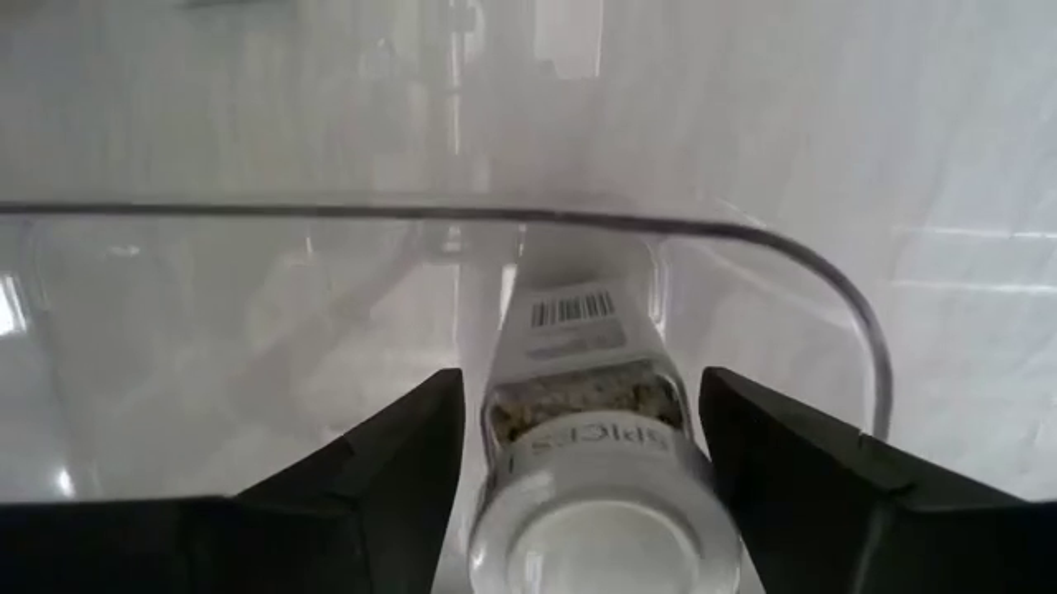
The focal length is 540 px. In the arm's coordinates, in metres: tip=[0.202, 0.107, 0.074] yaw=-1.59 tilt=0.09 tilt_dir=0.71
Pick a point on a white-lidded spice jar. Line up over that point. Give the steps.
White-lidded spice jar: pixel (583, 447)
Going straight down, the gripper lands at: (590, 391)
Offset right in the picture ~ -0.002 m
Offset up in the picture ~ 0.001 m
Picture right, in the arm's axes = (cos(yaw), sin(yaw)) = (cos(-1.59), sin(-1.59)) = (-0.019, -1.000)
Picture up, in the arm's axes = (-sin(yaw), cos(yaw)) = (1.000, -0.019)
Move = offset right * picture right + offset up * picture up = -0.002 * (-0.019, -1.000) + 0.001 * (1.000, -0.019) = (0.001, 0.002) m
Goal = tip + move = (0.202, 0.107) + (0.001, 0.002) = (0.203, 0.109) m
Distance to move = sqrt(0.001**2 + 0.002**2) = 0.002 m
Lined up already (within 0.02 m)? 0.002 < 0.02, so yes
